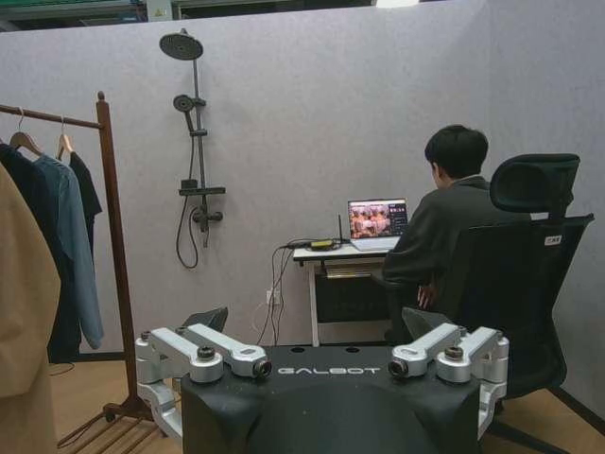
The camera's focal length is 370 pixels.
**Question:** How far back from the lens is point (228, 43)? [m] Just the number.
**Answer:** 2.24

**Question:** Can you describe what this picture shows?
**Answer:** A robot gripper faces a room where a person sits at a small desk with a laptop, with a shower fixture on the wall and a rack of clothes to the left.

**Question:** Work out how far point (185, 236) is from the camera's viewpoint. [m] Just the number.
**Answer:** 2.35

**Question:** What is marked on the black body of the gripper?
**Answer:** The word GALBOT is printed on it in light capital letters.

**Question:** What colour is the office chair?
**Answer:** Black

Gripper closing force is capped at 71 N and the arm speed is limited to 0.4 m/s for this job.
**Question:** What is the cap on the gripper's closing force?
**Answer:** The gripper's closing force is capped at 71 N.

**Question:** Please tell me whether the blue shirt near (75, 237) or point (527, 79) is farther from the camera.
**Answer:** point (527, 79)

